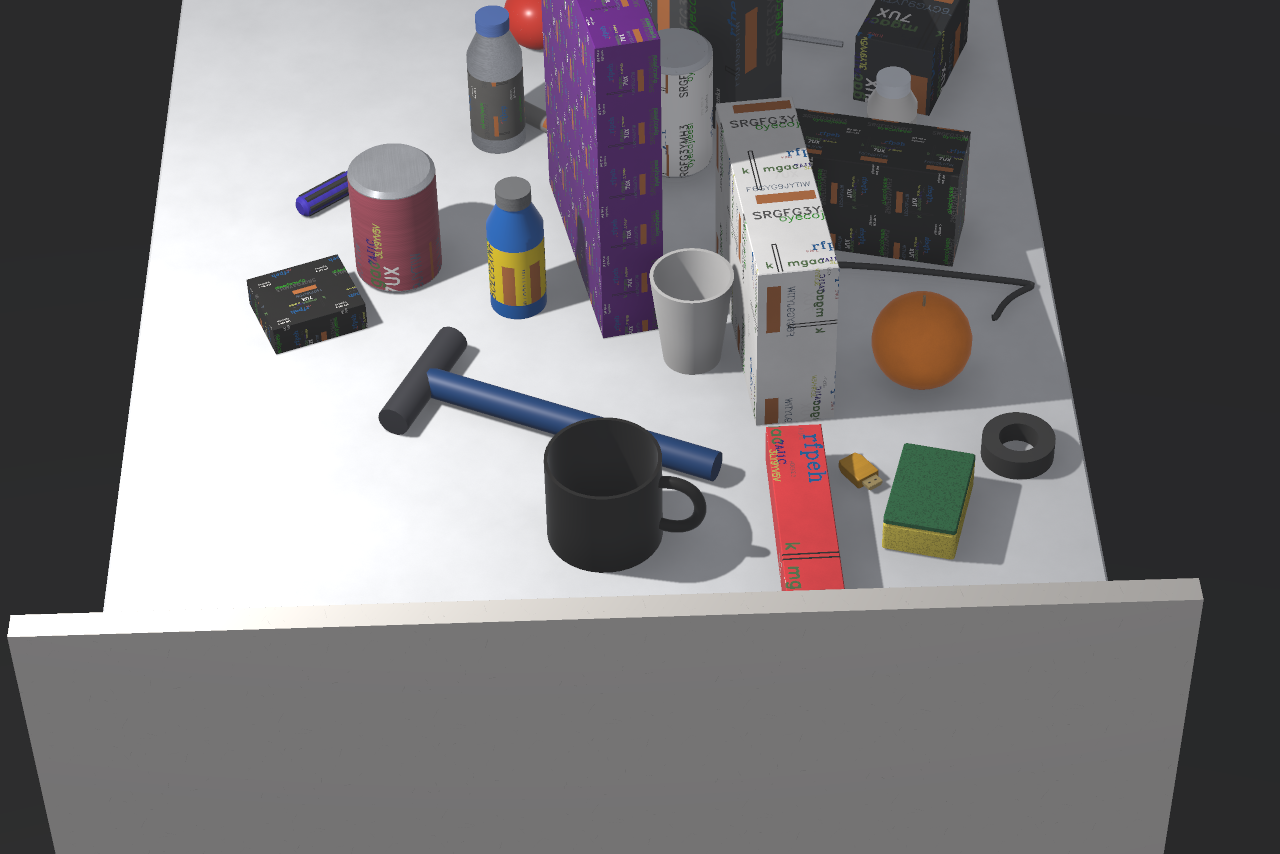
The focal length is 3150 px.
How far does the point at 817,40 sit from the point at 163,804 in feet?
3.55

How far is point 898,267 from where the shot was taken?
2704mm

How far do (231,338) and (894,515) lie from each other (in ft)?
1.97

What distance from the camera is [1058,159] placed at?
14.171 feet

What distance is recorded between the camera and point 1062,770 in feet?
7.28

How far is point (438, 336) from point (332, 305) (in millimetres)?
97

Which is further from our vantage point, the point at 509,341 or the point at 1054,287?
the point at 1054,287

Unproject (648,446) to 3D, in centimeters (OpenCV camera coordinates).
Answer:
(0.7, 1.5, 245.5)

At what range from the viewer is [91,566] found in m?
3.78

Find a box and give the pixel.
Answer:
(911, 45)

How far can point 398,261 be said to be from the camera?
266.9cm

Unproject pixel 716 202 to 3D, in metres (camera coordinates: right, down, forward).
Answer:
(0.065, -0.191, 2.684)

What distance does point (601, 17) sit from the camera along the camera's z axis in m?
2.47

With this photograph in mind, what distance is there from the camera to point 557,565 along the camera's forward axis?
2.46m

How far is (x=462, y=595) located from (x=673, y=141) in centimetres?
53.5

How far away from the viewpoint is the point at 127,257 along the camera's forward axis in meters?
4.20

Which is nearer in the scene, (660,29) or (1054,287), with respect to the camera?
(660,29)

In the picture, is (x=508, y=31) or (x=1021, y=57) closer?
(x=508, y=31)
